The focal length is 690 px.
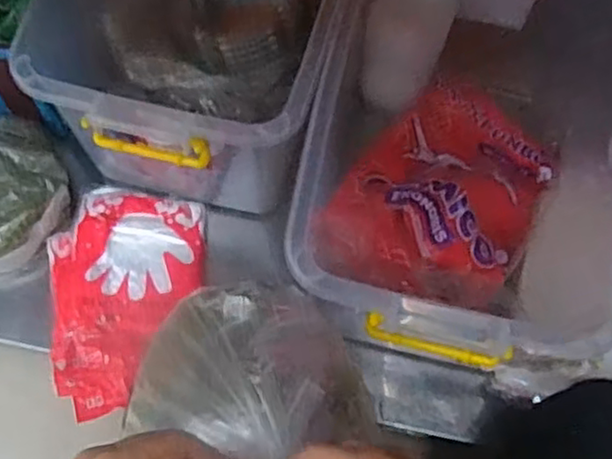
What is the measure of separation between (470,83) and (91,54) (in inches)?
16.57

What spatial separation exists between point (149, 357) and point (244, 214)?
33.2 cm

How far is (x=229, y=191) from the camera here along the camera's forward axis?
807 millimetres

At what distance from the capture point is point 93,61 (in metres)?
0.727

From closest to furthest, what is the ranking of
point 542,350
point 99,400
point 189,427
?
1. point 189,427
2. point 542,350
3. point 99,400

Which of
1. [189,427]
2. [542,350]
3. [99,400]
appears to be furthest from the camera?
[99,400]

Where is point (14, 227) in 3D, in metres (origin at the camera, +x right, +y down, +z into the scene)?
(-0.319, -0.002, 0.740)

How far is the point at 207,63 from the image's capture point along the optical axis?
2.284 ft

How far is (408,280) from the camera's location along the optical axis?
2.156 ft

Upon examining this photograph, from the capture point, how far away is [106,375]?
72.2 centimetres

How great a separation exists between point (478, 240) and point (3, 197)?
1.644ft

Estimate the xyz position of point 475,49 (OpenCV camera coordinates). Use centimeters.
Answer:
(18.9, -20.1, 77.7)

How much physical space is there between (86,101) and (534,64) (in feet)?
1.549

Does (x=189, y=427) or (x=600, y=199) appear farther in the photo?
(x=600, y=199)

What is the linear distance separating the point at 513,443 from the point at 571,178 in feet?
0.943

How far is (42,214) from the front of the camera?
75.6 centimetres

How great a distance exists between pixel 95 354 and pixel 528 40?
0.573 m

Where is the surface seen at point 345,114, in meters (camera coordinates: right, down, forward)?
(0.046, -0.136, 0.816)

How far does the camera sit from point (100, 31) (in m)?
0.726

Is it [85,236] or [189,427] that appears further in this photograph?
[85,236]

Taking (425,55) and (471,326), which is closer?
(471,326)

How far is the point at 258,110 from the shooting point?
70.7 cm

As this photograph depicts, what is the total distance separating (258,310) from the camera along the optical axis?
0.495 meters
